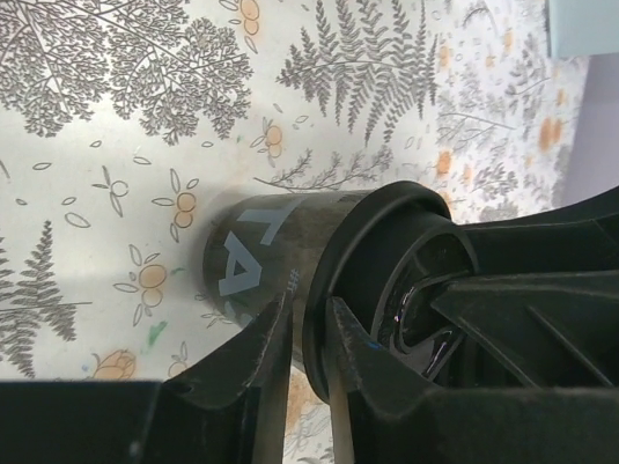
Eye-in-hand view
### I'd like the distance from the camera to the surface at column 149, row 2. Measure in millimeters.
184 millimetres

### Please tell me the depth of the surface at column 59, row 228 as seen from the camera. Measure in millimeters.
172 millimetres

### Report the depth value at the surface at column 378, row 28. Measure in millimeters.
286 millimetres

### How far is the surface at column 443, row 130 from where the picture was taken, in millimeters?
363 millimetres

